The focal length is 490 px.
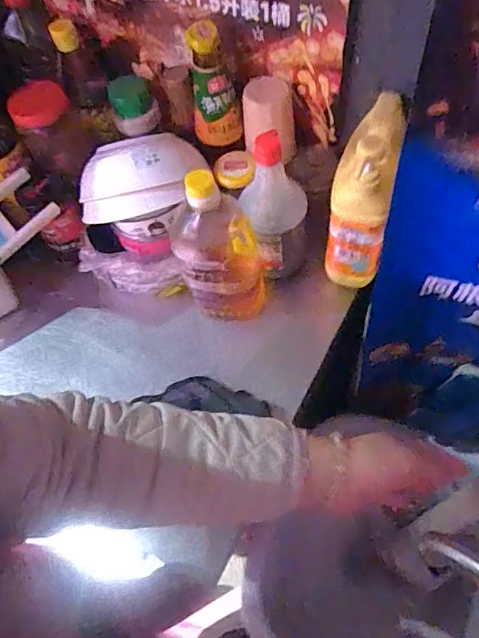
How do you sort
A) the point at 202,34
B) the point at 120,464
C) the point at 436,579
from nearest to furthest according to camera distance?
the point at 120,464 < the point at 202,34 < the point at 436,579

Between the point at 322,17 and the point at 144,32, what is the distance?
0.250 meters

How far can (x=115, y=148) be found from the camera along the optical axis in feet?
1.965

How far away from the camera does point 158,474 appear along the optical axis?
0.385m

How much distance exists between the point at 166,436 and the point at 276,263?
0.326m

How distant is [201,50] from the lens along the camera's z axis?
55.9 centimetres

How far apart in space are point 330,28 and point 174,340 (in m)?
0.420

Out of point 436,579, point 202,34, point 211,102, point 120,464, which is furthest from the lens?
point 436,579

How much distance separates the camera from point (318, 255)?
0.676 meters

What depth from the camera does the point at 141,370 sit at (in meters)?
0.682

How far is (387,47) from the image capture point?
20.56 inches

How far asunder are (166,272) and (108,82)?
298 mm

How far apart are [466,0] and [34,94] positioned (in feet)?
1.738

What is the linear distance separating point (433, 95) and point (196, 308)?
42.6cm

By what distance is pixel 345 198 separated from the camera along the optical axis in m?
0.530

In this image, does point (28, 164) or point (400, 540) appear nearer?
point (28, 164)

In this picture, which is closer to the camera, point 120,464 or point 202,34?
point 120,464

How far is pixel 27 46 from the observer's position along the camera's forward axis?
674 mm

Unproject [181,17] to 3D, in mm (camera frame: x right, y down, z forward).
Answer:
(-68, -366, 595)

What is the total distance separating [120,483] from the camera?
1.255ft

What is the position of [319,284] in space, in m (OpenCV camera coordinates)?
(0.114, -0.048, 0.679)

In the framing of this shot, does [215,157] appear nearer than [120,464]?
No

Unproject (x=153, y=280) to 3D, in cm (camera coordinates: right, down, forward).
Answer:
(-11.4, -5.3, 67.6)
